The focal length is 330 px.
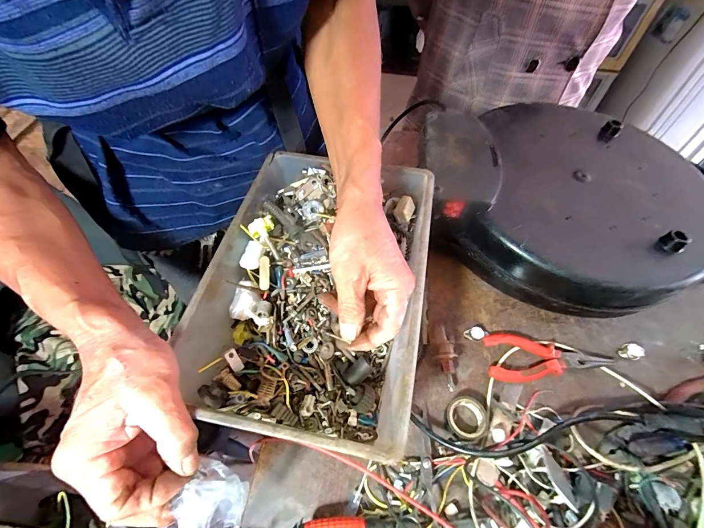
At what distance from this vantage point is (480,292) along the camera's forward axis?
1.500 feet

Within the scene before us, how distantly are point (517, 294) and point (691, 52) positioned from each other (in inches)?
56.42

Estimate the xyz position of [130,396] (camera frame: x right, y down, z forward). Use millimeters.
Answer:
(-144, 87, 212)

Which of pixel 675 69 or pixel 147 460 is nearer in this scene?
pixel 147 460

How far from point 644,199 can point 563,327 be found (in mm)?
184

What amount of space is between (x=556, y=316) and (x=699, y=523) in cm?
22.0

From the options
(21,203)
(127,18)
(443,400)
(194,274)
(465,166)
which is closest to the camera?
(127,18)

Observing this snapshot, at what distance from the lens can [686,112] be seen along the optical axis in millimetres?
1257

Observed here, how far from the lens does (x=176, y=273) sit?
0.465m

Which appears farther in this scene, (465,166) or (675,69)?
(675,69)

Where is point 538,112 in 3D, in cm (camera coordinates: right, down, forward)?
(29.2, -23.7, 51.0)

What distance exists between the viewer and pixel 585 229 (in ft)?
1.258

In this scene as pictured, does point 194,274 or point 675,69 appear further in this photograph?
point 675,69

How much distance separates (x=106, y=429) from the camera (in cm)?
20.4

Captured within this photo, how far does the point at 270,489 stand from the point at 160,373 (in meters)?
0.190

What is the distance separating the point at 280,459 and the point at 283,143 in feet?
1.164

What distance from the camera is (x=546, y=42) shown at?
1.927 feet

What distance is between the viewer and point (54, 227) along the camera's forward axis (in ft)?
0.940

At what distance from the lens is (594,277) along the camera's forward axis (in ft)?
1.151

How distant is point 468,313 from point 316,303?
21.2 cm

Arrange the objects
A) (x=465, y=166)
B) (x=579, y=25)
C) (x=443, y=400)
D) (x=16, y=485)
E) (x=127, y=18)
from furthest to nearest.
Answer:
(x=16, y=485), (x=579, y=25), (x=465, y=166), (x=443, y=400), (x=127, y=18)

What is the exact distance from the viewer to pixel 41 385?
2.134 ft

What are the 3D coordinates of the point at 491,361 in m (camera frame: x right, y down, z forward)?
(0.173, 0.121, 0.404)
